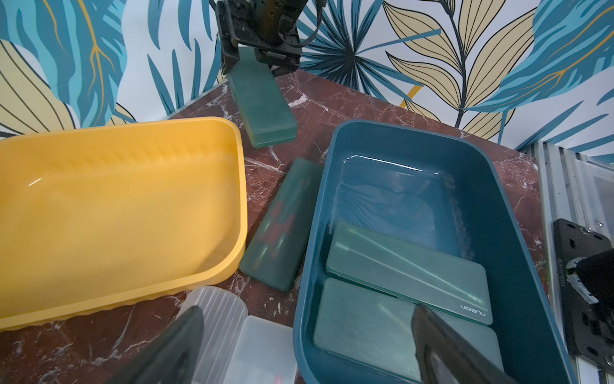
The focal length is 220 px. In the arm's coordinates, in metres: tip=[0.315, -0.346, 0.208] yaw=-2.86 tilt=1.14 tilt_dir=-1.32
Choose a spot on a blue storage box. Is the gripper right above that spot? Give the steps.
Blue storage box: at (391, 196)
Spot straight below the gripper: (298, 341)
Gap right in the image ≈ 0.159 m
Gap up in the image ≈ 0.204 m
Image right, in the arm's axes = (cos(yaw), sin(yaw)) = (cos(-2.86), sin(-2.86)) = (-0.961, -0.278)
Image up, in the arm's axes = (-sin(yaw), cos(yaw)) = (0.278, -0.961)
Move = gap right · image right + gap up · image up = 0.159 · (-0.961, -0.278) + 0.204 · (0.278, -0.961) = (-0.096, -0.240) m
Target = tip + move = (0.315, -0.346) + (-0.096, -0.240) = (0.219, -0.586) m
Length of the move = √((-0.096)² + (-0.240)²) = 0.258 m
Lined up (within 0.02 m)? 0.258 ≥ 0.02, so no
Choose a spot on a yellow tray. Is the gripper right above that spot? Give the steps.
Yellow tray: at (116, 205)
Spot straight below the gripper: (298, 341)
Gap right in the image ≈ -0.280 m
Gap up in the image ≈ 0.166 m
Image right, in the arm's axes = (cos(yaw), sin(yaw)) = (cos(-2.86), sin(-2.86)) = (-0.961, -0.278)
Image up, in the arm's axes = (-sin(yaw), cos(yaw)) = (0.278, -0.961)
Move = gap right · image right + gap up · image up = -0.280 · (-0.961, -0.278) + 0.166 · (0.278, -0.961) = (0.315, -0.082) m
Target = tip + move = (0.315, -0.346) + (0.315, -0.082) = (0.630, -0.428) m
Length of the move = √(0.315² + (-0.082)²) = 0.325 m
Lined up (within 0.02 m)? 0.325 ≥ 0.02, so no
